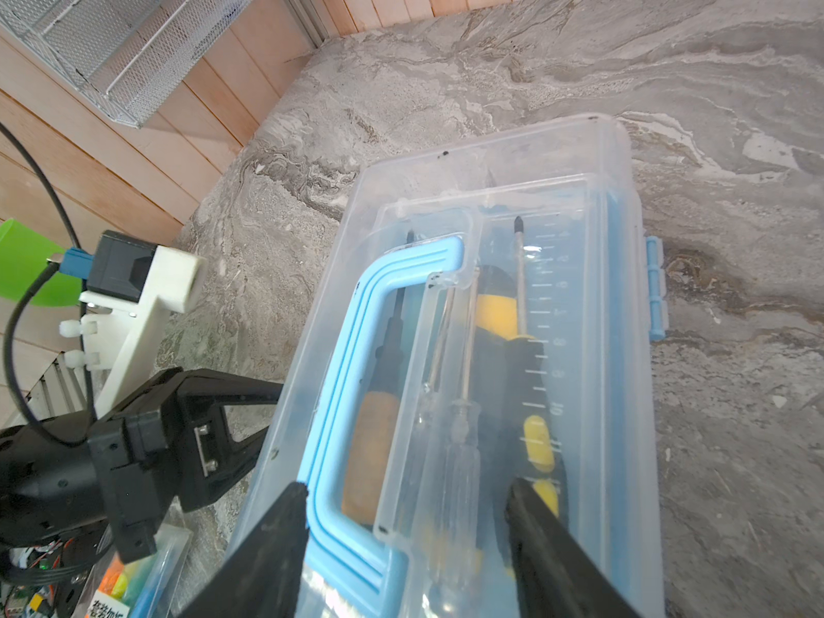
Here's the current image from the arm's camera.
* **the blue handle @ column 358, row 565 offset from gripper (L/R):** 1.3 cm left
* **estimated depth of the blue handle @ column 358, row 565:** 10.7 cm
